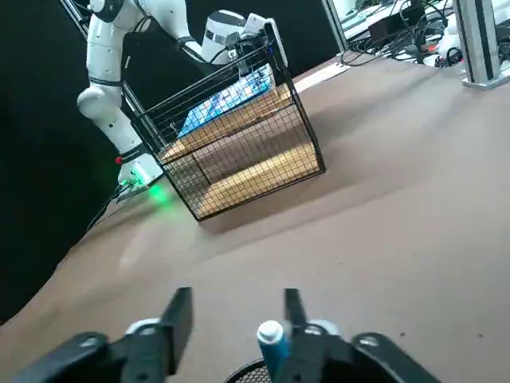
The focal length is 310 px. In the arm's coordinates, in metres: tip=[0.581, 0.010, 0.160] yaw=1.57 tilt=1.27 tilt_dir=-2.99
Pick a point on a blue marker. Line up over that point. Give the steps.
Blue marker: pixel (271, 341)
Where the gripper would land: (265, 337)
Offset right in the picture ≈ 0.003 m
Offset up in the picture ≈ -0.004 m
Picture right, in the arm's axes = (cos(yaw), sin(yaw)) = (cos(1.57), sin(1.57)) = (0.001, 1.000)
Picture up, in the arm's axes = (-sin(yaw), cos(yaw)) = (-1.000, 0.001)
Move = offset right × picture right + offset up × picture up = 0.003 × (0.001, 1.000) + (-0.004) × (-1.000, 0.001) = (0.004, 0.003) m
Target = tip + move = (0.581, 0.010) + (0.004, 0.003) = (0.585, 0.013) m
Length of the move = √(0.004² + 0.003²) = 0.005 m
Already lined up (within 0.02 m)? 0.005 < 0.02, so yes
